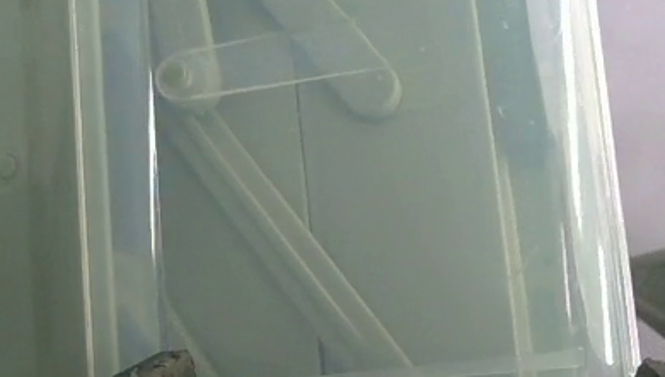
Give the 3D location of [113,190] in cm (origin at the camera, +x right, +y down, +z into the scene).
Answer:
(-4.5, 0.1, 16.3)

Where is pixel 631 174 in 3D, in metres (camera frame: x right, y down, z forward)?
(0.242, -0.012, 0.577)

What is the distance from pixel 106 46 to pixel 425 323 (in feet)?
0.297

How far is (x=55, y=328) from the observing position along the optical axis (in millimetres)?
162

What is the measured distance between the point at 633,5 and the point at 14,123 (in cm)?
47.3

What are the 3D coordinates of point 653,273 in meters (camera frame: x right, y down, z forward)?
(0.127, 0.033, 0.277)

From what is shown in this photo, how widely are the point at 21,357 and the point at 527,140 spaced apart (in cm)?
12.1

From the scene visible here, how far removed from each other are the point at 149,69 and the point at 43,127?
2.8 centimetres

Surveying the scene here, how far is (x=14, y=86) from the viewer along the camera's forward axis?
19.0 centimetres

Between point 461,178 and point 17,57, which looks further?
point 17,57

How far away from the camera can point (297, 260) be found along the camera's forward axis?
0.160 metres

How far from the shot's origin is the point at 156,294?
6.35 inches

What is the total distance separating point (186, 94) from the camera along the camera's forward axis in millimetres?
170

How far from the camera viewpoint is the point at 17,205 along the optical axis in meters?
0.182

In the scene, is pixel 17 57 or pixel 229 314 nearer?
pixel 229 314

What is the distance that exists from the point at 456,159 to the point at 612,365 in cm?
5.4

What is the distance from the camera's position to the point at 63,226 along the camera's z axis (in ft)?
0.538

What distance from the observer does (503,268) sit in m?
0.151

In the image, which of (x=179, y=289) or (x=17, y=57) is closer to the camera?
(x=179, y=289)

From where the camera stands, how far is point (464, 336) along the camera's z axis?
149 mm
